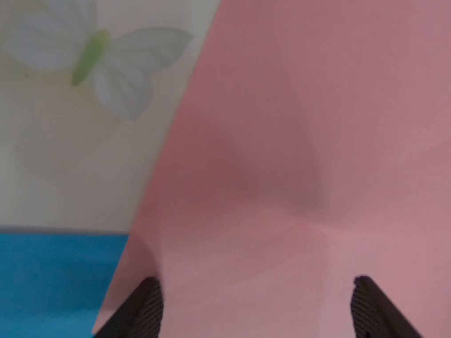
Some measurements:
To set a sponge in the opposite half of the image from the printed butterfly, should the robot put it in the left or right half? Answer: right
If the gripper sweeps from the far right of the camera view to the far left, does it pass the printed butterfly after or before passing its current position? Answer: after
